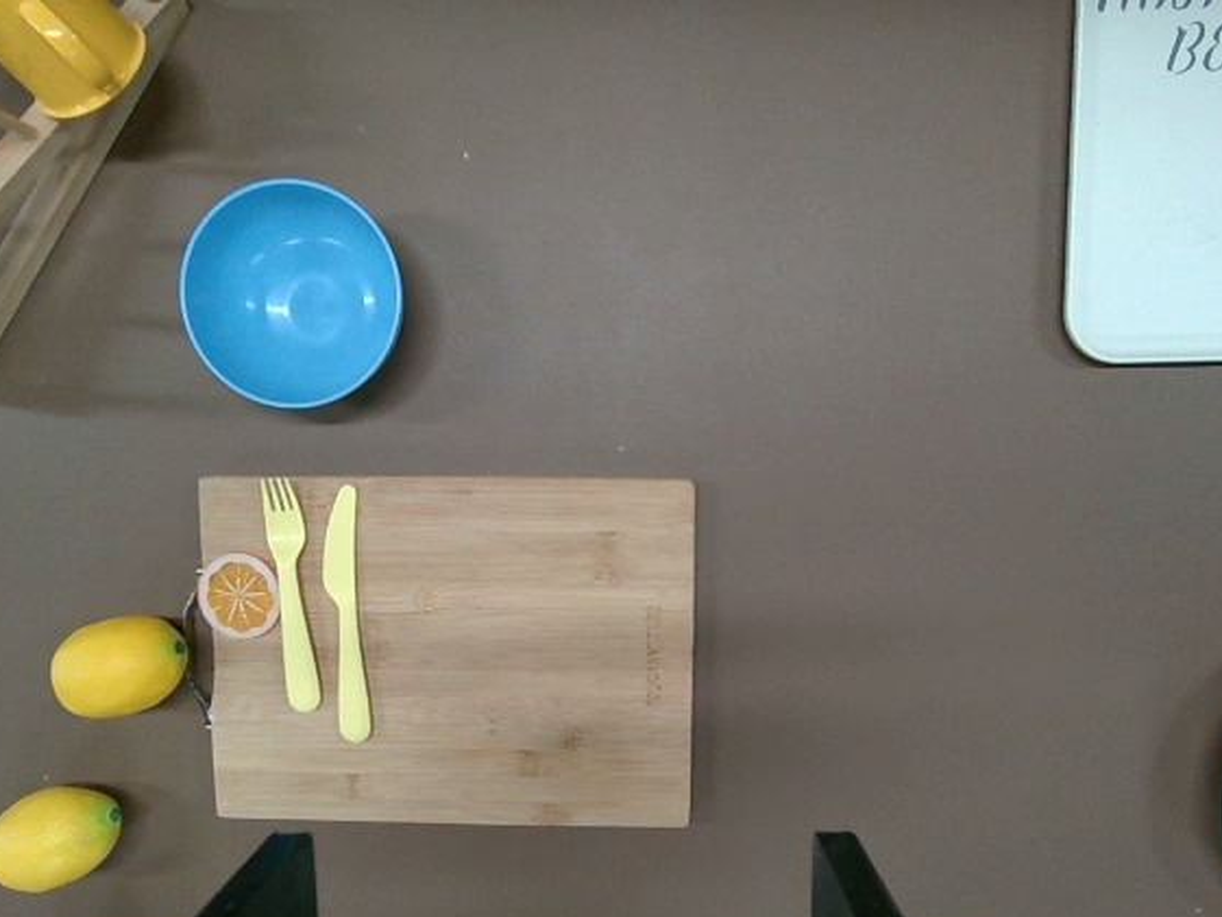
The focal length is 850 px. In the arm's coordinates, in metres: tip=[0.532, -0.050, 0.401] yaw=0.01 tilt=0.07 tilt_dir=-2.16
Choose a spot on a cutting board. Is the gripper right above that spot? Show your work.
Cutting board: pixel (528, 604)
Where the gripper would land: (627, 538)
Error right in the picture: about -0.066 m
Error up in the picture: about -0.042 m
Picture right, in the arm's axes = (cos(yaw), sin(yaw)) = (cos(0.01), sin(0.01)) = (1.000, 0.010)
Picture up, in the arm's axes = (-sin(yaw), cos(yaw)) = (-0.010, 1.000)
Move = error right * picture right + error up * picture up = -0.066 * (1.000, 0.010) + (-0.042) * (-0.010, 1.000) = (-0.066, -0.043) m
New position = tip + move = (0.532, -0.050) + (-0.066, -0.043) = (0.466, -0.093) m
Distance to move = sqrt((-0.066)^2 + (-0.043)^2) = 0.079 m
Lined up (within 0.02 m)? 0.079 >= 0.02, so no
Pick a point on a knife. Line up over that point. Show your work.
Knife: pixel (338, 556)
Where the gripper would land: (627, 538)
Error right in the picture: about -0.191 m
Error up in the picture: about -0.008 m
Picture right, in the arm's axes = (cos(yaw), sin(yaw)) = (cos(0.01), sin(0.01)) = (1.000, 0.010)
Picture up, in the arm's axes = (-sin(yaw), cos(yaw)) = (-0.010, 1.000)
Move = error right * picture right + error up * picture up = -0.191 * (1.000, 0.010) + (-0.008) * (-0.010, 1.000) = (-0.191, -0.010) m
New position = tip + move = (0.532, -0.050) + (-0.191, -0.010) = (0.341, -0.060) m
Distance to move = sqrt((-0.191)^2 + (-0.010)^2) = 0.191 m
Lined up before the move (within 0.02 m)? 0.191 >= 0.02, so no
